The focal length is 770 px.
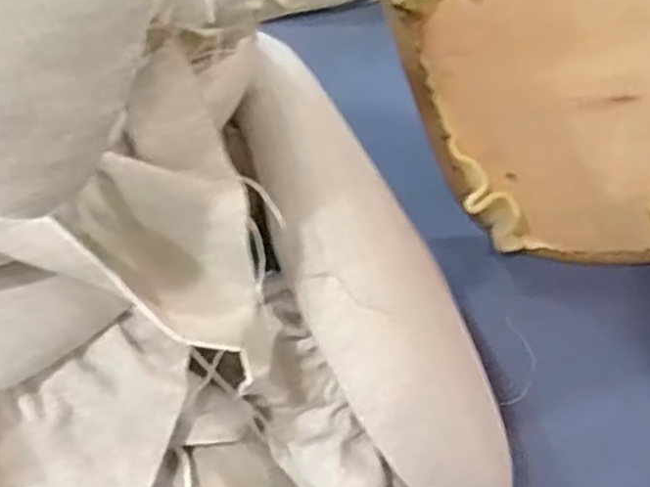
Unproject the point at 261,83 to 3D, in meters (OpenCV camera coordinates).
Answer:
(-0.047, -0.136, 0.701)

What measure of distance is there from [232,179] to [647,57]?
596 mm

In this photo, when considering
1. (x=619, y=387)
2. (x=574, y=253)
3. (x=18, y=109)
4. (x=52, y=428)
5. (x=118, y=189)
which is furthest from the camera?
(x=574, y=253)

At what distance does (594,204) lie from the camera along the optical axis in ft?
3.42

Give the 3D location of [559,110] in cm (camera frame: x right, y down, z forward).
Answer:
(30.8, -17.5, 98.0)

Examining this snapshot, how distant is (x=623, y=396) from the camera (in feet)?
3.00

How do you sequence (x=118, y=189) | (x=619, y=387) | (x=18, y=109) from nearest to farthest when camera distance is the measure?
(x=18, y=109) < (x=118, y=189) < (x=619, y=387)

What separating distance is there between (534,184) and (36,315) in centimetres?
70.4

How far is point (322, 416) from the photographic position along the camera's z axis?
2.002 feet

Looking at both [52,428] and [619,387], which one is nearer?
[52,428]

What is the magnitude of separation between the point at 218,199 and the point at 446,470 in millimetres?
280

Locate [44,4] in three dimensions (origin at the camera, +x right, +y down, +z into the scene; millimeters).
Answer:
(-115, -102, 379)

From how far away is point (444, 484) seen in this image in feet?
2.02

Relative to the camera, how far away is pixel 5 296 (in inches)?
21.96

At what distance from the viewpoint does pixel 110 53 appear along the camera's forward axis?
40.0cm

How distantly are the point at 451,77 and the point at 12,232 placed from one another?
0.65m

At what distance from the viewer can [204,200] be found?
0.53 meters

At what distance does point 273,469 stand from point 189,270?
20.5 centimetres

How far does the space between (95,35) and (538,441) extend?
2.319 feet

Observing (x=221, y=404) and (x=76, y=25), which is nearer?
(x=76, y=25)

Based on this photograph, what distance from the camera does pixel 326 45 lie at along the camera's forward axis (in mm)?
1619

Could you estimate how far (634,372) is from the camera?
3.073 feet

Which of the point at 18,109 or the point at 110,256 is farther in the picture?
the point at 110,256
